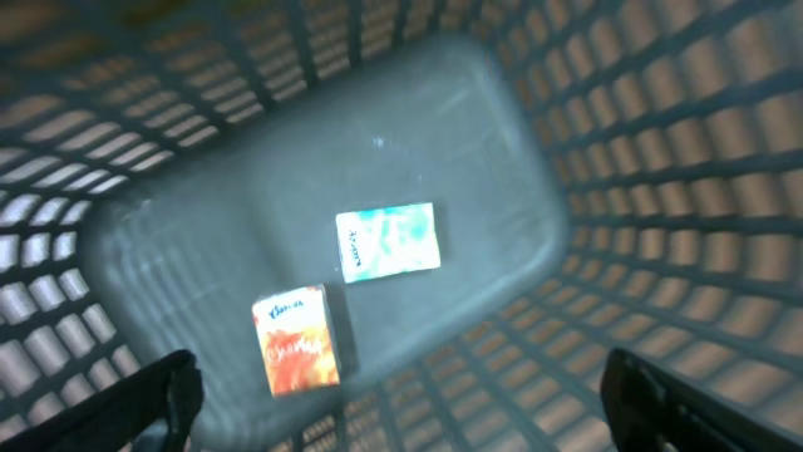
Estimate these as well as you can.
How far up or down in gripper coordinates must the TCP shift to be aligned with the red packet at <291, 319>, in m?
Down by 0.123 m
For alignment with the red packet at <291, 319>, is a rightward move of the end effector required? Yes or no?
No
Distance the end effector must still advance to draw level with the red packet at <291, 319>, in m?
0.171 m
